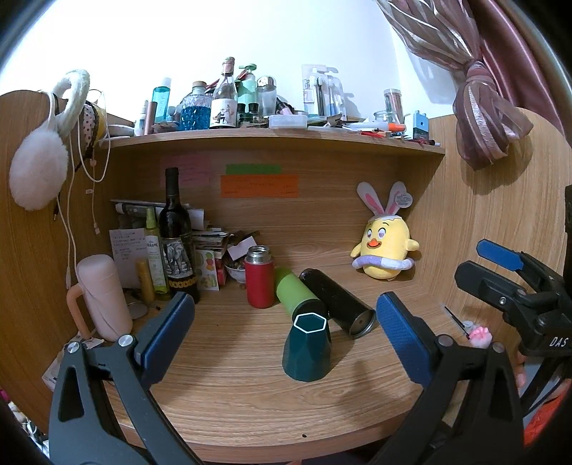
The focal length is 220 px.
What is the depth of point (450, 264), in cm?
40.8
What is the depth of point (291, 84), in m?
0.532
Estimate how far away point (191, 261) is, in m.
0.428
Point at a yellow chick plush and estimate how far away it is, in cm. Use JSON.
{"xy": [384, 247], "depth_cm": 52.6}
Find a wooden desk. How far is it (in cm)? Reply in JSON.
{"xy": [250, 401], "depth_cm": 22.6}
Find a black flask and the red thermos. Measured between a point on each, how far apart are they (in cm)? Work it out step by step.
Black flask: pixel (336, 303), depth ≈ 38.5 cm
Red thermos: pixel (259, 282), depth ≈ 43.1 cm
Offset across the image ≈ 15.2 cm
Depth offset = 43.1 − 38.5 = 4.6 cm
Distance = √(offset across the image² + depth offset²) = √(15.2² + 4.6²) = 15.9 cm
